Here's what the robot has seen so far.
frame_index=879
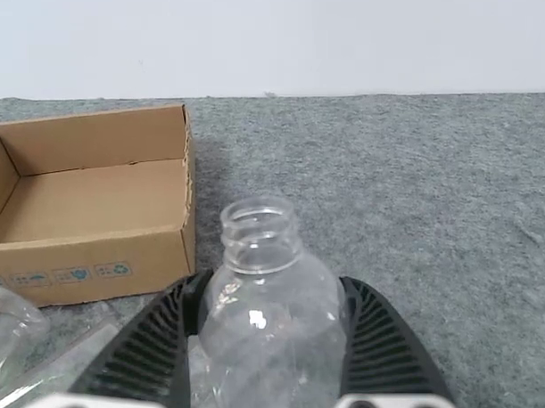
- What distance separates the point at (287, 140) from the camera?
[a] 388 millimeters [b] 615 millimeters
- [a]
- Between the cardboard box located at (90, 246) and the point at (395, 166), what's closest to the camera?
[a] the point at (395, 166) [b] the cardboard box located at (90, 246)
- [b]
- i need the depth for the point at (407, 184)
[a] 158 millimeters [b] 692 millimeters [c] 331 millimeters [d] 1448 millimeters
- [c]
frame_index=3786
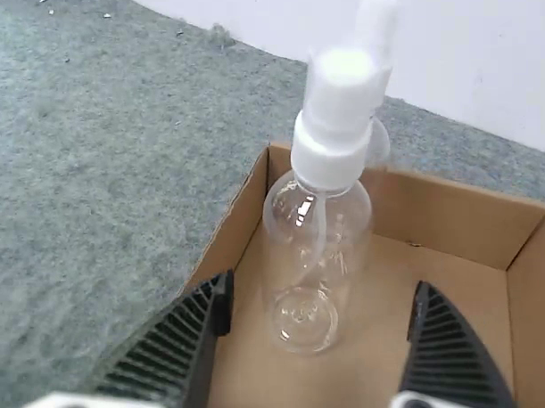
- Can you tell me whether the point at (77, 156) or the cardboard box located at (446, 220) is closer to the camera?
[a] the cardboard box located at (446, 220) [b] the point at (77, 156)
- [a]
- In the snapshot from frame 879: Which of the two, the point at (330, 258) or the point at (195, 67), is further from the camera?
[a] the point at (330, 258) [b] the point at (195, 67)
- [b]
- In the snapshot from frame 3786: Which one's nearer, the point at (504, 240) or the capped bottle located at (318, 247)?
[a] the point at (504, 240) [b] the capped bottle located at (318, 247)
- [b]
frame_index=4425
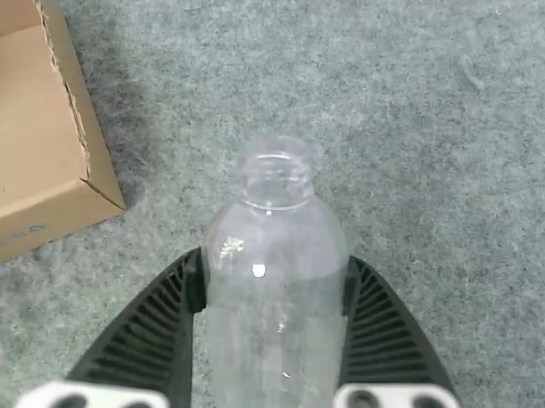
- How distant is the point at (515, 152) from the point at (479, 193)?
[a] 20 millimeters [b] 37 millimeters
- [b]
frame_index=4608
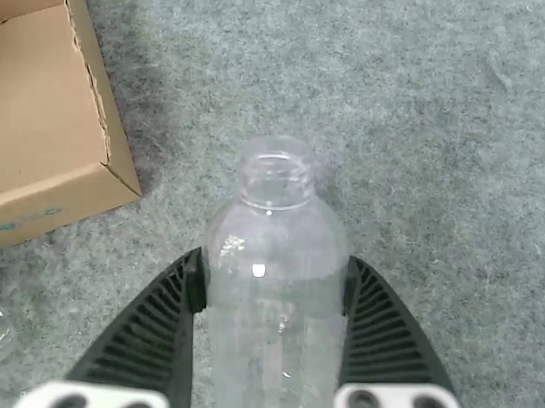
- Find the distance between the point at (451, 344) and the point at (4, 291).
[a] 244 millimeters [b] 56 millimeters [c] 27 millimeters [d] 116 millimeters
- [a]
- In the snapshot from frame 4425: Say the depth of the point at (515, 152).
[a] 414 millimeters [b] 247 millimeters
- [b]
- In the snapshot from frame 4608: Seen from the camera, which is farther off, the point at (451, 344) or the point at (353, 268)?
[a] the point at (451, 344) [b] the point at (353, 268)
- [a]
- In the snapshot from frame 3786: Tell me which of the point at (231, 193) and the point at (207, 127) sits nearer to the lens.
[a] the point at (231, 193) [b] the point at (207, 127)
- [a]
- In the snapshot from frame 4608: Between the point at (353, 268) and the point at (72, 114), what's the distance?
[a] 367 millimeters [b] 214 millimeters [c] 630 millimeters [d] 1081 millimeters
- [b]
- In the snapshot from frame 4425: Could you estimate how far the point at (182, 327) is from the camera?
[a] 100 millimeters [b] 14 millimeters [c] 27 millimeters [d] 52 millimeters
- [a]
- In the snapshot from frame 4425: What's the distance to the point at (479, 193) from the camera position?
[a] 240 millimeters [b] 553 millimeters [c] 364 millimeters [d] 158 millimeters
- [a]
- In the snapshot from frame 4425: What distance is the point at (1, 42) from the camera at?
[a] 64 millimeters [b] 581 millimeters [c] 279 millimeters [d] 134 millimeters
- [c]
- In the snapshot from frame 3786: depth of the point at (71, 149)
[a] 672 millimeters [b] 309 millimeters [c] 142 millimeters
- [b]
